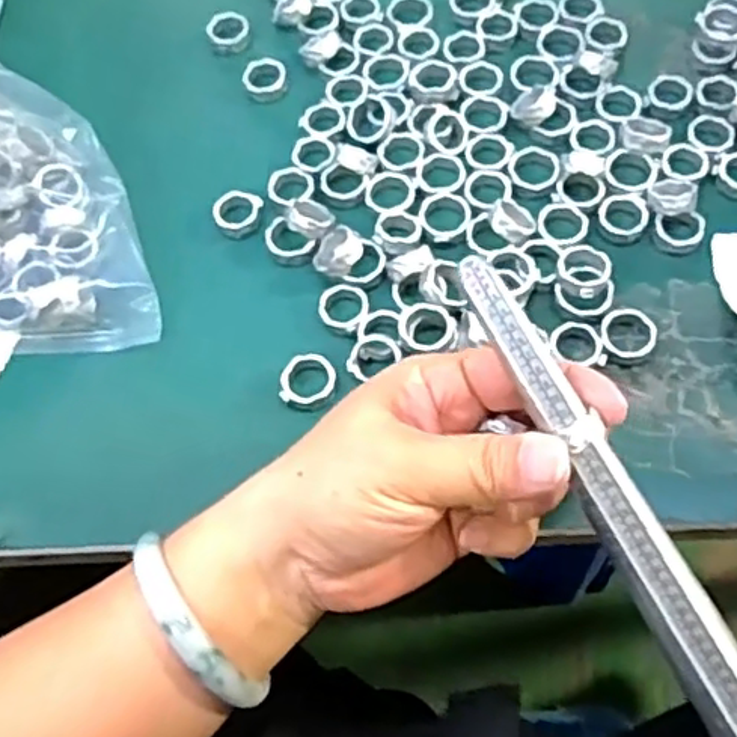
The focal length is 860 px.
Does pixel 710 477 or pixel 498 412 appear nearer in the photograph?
pixel 498 412

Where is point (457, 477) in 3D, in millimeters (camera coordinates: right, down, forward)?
(27, 33, 258)

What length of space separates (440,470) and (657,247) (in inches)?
6.73

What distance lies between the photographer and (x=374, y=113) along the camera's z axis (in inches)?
15.81

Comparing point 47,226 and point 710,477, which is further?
point 47,226

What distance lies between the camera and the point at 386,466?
0.26 metres

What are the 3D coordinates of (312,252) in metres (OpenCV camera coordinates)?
(-0.024, -0.050, 0.375)

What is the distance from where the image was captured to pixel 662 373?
13.56 inches

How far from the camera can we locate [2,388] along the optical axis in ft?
1.20

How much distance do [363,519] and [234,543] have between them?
46mm

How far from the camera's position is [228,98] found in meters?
0.42

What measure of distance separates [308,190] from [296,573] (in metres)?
0.18

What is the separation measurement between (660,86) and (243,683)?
0.31 meters

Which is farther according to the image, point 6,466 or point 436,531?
point 6,466

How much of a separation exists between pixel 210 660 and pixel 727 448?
205mm

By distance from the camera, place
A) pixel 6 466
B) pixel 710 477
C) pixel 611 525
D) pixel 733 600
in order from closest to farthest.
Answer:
pixel 611 525 < pixel 710 477 < pixel 6 466 < pixel 733 600

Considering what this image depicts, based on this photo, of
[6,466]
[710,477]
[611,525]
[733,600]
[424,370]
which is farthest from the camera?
[733,600]

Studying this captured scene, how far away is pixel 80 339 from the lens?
0.37m

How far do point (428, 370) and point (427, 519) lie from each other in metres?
0.05

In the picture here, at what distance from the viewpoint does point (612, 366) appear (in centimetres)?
34.5

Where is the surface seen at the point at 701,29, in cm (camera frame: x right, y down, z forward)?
(15.6, -15.9, 40.3)

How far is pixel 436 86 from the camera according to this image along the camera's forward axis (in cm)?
40.4

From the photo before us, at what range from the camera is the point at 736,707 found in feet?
0.85
